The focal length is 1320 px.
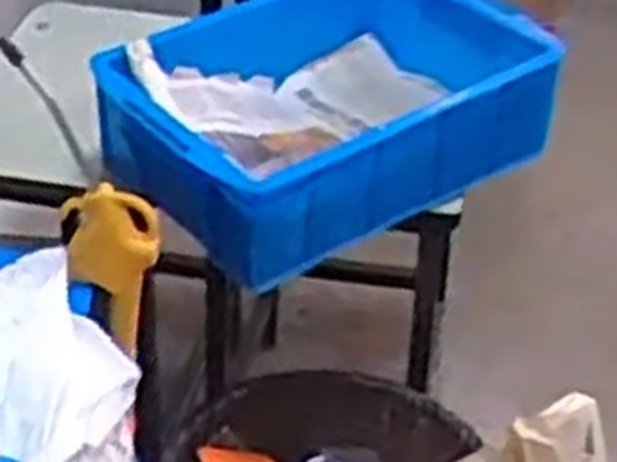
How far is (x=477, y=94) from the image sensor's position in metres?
1.061

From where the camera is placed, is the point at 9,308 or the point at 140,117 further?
the point at 140,117

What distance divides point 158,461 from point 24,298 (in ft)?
1.371

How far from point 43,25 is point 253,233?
0.431 meters

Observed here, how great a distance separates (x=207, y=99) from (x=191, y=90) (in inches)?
0.76

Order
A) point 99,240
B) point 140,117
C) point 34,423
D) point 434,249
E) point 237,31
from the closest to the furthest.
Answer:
point 34,423 < point 99,240 < point 140,117 < point 237,31 < point 434,249

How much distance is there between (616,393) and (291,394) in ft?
1.674

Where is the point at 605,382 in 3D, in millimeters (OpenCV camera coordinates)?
(343, 176, 1561)

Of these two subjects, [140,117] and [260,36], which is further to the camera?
[260,36]

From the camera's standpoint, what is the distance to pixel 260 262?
3.420ft

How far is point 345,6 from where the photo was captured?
1202mm

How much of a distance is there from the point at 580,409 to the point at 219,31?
0.437 meters

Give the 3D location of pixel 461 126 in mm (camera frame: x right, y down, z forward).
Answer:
(123, -84, 1076)

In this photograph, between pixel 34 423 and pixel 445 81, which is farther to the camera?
pixel 445 81

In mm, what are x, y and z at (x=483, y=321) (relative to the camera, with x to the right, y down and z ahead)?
(203, 106, 1559)

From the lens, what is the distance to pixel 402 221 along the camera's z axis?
3.626ft

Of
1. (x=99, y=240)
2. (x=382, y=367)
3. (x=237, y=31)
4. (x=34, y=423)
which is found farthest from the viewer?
(x=382, y=367)

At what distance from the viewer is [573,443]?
108.1cm

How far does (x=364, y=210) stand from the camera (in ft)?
3.499

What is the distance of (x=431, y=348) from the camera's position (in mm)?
1645

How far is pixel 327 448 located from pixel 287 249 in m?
0.247

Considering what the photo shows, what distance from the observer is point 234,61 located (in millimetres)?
1175

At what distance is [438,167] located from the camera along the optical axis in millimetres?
1079
